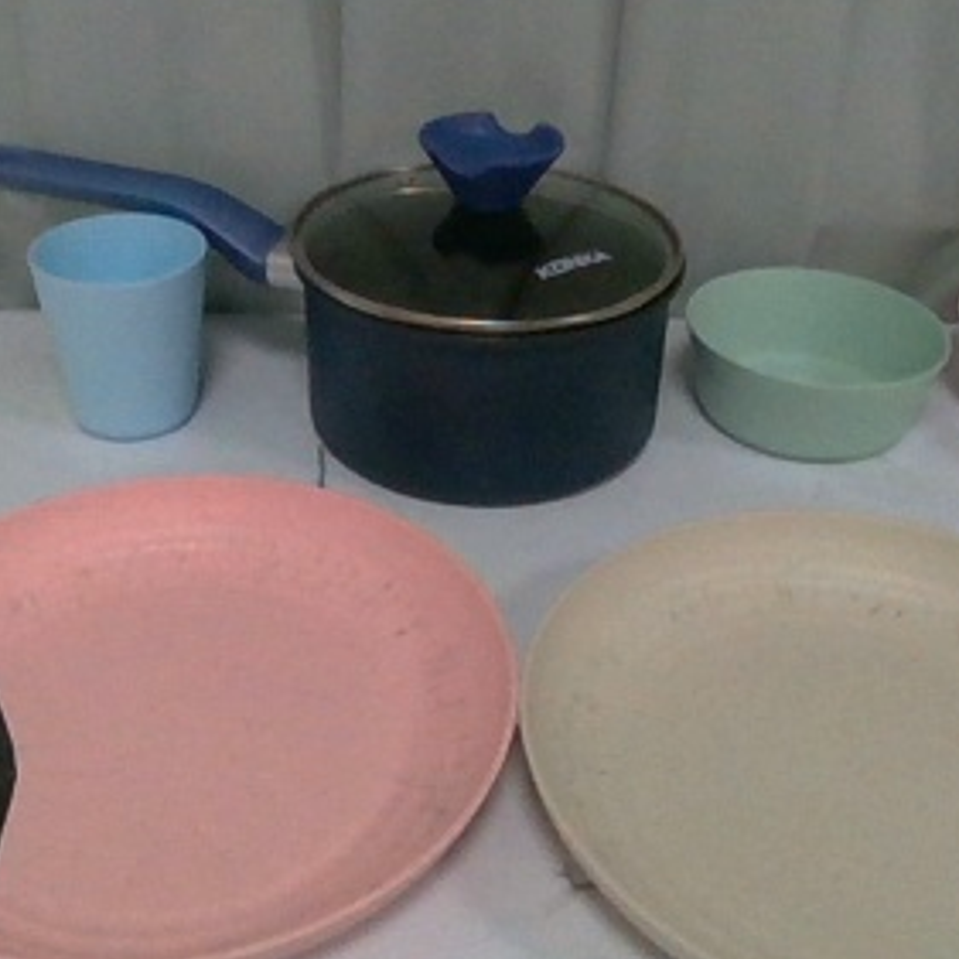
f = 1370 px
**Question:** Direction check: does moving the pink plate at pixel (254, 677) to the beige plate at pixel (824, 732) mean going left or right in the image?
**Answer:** right

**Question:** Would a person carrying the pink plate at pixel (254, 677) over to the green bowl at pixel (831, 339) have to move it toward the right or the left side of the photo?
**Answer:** right

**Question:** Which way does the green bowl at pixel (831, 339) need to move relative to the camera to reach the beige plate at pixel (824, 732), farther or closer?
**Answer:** closer

